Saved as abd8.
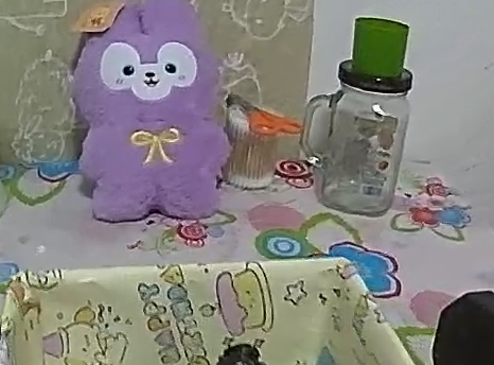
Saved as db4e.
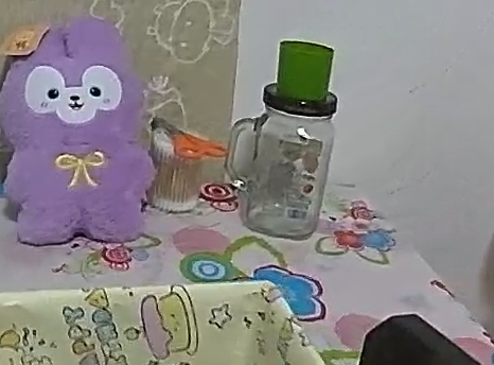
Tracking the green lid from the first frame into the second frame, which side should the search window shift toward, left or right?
left
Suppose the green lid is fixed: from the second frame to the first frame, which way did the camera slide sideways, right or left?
left
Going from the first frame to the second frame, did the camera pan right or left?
right
